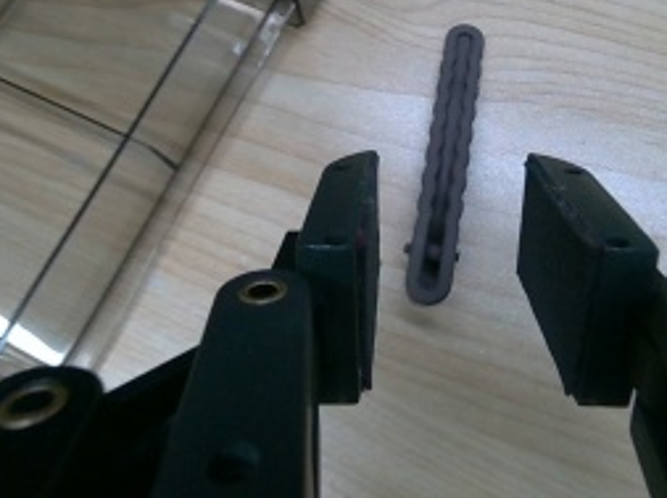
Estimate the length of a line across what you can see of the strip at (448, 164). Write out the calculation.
Actual size ≈ 1.1 cm
Edges: (426, 162), (467, 167)
Size in pixels = √((467 - 426)² + (167 - 162)²) = 41 px
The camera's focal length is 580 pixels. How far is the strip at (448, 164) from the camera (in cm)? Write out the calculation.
Distance from the camera = focal length × actual size / size in pixels = 580 × 1.1 / 41 = 15.6 cm
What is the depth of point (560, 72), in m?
0.163
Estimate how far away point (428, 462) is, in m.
0.133
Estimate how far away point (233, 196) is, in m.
0.152
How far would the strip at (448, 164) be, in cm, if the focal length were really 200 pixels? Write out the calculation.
Distance from the camera = focal length × actual size / size in pixels = 200 × 1.1 / 41 = 5.4 cm
